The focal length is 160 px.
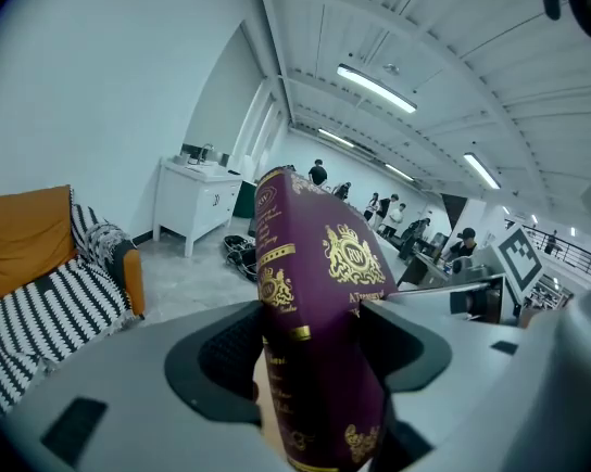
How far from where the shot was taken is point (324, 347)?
0.09 m

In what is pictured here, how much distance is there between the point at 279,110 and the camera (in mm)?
3511

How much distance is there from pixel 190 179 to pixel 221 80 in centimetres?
136.8

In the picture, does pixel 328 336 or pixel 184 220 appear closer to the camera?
pixel 328 336

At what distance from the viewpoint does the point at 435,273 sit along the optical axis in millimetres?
1852

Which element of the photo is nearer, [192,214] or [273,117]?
[192,214]

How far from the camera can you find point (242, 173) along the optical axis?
3490 mm

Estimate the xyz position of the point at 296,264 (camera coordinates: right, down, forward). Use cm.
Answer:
(0.0, 1.9, 10.7)

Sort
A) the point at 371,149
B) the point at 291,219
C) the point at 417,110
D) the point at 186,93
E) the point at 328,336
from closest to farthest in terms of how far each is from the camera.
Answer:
1. the point at 328,336
2. the point at 291,219
3. the point at 186,93
4. the point at 417,110
5. the point at 371,149

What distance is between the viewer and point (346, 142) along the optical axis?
4.26 m

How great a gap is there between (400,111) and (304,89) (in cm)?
205.2

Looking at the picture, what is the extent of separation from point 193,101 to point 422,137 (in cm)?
381.3

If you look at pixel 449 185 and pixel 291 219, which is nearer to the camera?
pixel 291 219

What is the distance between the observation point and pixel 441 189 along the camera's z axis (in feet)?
13.35

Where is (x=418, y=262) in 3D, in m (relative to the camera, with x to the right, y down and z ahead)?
(1.903, 0.441, 2.144)

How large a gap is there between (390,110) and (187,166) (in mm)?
3279

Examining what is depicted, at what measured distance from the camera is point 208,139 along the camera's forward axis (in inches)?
72.26

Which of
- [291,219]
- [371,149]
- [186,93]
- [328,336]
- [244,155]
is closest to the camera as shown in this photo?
[328,336]

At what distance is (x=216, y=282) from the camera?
1.35m

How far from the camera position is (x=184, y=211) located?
4.246 ft

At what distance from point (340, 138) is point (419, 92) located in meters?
3.05

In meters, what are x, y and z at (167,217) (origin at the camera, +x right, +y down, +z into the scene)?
(-1.188, -0.151, 1.322)

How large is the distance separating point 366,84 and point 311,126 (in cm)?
330.4
